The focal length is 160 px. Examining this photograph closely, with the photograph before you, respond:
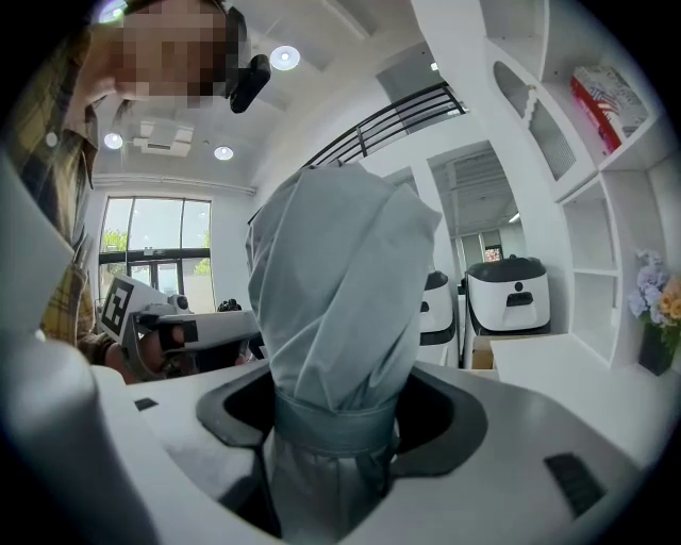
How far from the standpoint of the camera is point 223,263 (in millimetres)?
4170

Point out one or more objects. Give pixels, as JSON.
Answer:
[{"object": "red box", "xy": [607, 101]}]

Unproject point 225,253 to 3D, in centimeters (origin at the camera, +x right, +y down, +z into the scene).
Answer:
(-351.8, -69.8, 420.6)

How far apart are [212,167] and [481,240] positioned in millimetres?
9273

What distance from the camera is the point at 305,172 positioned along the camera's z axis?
69 millimetres

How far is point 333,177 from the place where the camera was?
69 millimetres

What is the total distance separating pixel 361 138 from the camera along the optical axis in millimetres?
2112

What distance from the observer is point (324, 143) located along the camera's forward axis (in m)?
2.651

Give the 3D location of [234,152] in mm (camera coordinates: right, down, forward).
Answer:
(-3139, -3656, 3491)

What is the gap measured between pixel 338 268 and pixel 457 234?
658.7cm

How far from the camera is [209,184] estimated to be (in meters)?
3.471

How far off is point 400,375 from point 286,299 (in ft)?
0.213

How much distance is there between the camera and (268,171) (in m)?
3.891

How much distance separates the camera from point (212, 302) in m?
4.028

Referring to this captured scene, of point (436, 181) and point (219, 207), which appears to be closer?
point (436, 181)

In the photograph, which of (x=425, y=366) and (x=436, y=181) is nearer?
(x=425, y=366)

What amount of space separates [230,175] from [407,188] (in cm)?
601.1

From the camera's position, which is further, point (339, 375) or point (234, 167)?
point (234, 167)
